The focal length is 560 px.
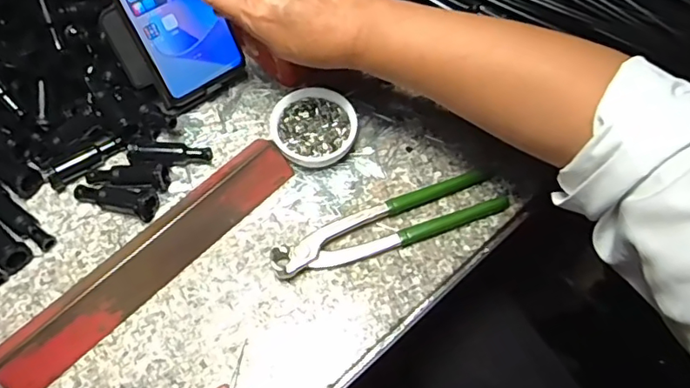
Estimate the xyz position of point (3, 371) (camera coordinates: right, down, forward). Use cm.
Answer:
(-23.6, 12.3, 38.9)

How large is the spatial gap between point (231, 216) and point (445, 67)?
209 millimetres

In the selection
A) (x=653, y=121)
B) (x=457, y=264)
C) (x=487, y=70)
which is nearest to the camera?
(x=653, y=121)

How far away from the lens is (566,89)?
1.104ft

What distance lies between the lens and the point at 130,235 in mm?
459

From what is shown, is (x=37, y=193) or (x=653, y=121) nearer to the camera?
(x=653, y=121)

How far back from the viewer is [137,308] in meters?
0.429

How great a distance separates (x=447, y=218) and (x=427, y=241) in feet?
0.082

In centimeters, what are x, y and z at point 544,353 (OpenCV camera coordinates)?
(20.9, 16.8, 57.4)

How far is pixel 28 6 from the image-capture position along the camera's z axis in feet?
1.560

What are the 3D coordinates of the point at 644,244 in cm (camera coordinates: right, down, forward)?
(16.4, 2.8, 29.9)

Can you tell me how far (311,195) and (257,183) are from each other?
47 mm

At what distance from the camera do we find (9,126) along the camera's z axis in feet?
1.585

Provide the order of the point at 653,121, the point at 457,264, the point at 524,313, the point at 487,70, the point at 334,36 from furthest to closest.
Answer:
1. the point at 524,313
2. the point at 457,264
3. the point at 334,36
4. the point at 487,70
5. the point at 653,121

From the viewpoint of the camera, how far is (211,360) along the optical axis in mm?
411

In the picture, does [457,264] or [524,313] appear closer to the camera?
[457,264]

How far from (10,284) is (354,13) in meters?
0.335

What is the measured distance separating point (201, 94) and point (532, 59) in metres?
0.294

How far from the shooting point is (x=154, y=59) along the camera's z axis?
465mm

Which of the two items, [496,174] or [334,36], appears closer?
[334,36]

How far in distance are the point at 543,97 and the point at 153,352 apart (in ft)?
1.069

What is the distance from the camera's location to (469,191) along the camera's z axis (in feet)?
1.558

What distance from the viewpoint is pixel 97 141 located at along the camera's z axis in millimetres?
495
